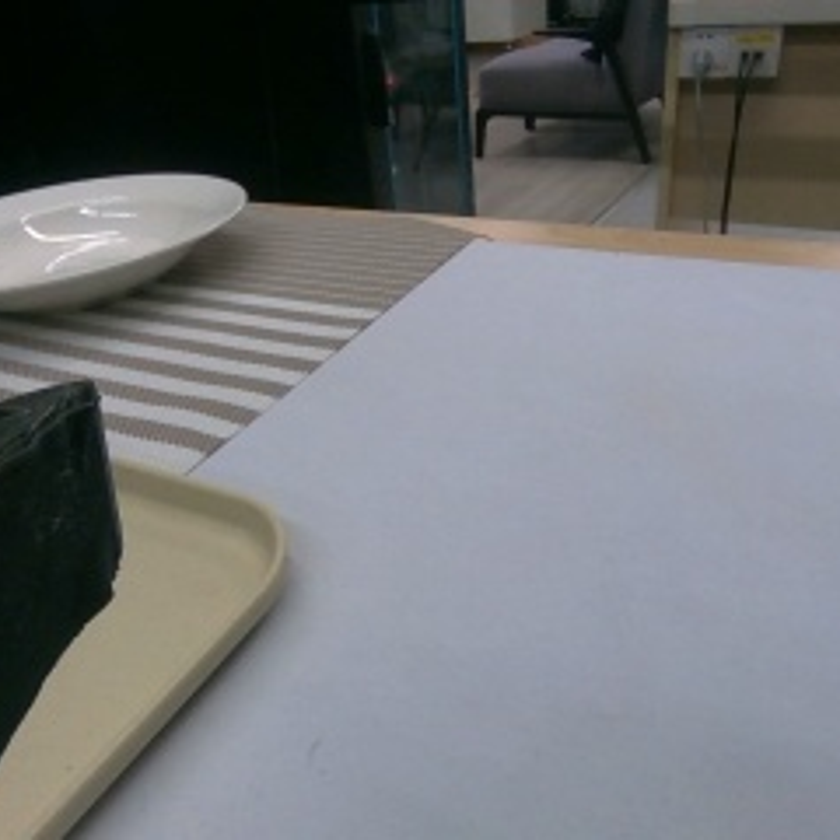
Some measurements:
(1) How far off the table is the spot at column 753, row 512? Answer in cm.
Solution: Measured up from the table, the spot at column 753, row 512 is at 0.0 cm.
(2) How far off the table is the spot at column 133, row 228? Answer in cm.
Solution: Relative to the table, the height of the spot at column 133, row 228 is 2.1 cm.
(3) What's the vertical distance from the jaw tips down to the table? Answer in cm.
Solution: The fingertips are 9.1 cm off the table.
